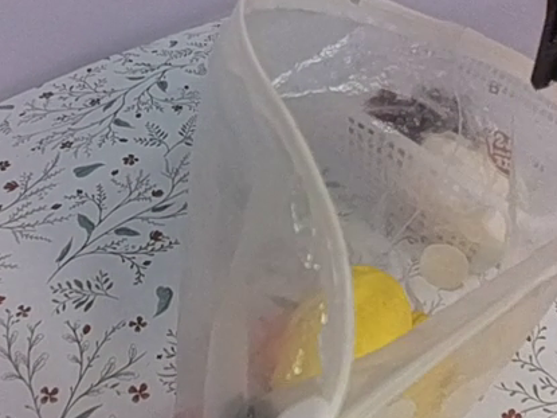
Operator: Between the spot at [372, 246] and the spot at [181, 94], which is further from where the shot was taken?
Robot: The spot at [181, 94].
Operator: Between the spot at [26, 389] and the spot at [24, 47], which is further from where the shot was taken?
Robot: The spot at [24, 47].
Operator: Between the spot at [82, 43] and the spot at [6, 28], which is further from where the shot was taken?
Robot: The spot at [82, 43].
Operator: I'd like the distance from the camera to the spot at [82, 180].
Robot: Roughly 41.8 cm.
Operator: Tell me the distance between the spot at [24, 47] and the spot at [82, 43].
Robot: Roughly 9.2 cm.
